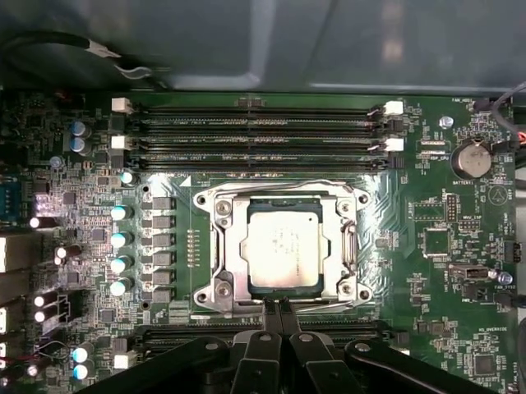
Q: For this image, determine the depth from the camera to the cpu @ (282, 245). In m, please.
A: Estimated at 0.185 metres.
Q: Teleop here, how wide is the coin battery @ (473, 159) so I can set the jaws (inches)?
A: About 0.9 inches across.
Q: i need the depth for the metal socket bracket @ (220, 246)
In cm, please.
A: Estimated at 18.6 centimetres.
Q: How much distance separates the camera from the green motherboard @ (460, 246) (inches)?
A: Maybe 7.8 inches.
